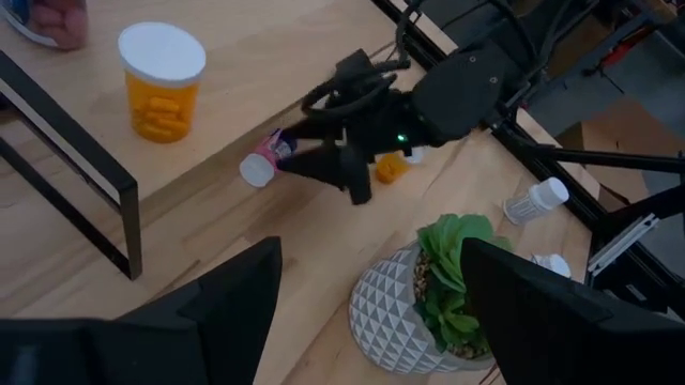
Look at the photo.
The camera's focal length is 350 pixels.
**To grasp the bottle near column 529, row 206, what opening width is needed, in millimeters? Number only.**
47

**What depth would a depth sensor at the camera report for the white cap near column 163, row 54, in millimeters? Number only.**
197

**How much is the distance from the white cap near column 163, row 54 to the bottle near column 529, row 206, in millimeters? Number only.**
571

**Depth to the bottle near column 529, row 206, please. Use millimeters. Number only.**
578

